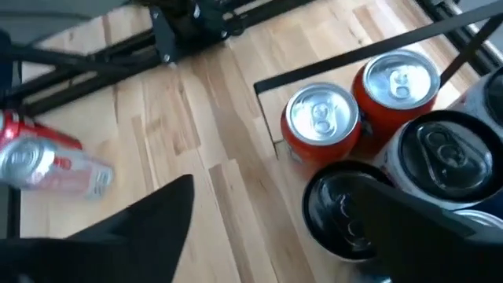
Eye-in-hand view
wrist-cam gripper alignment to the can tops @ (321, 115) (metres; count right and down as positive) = +0.040, -0.005
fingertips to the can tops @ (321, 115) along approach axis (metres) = 0.096
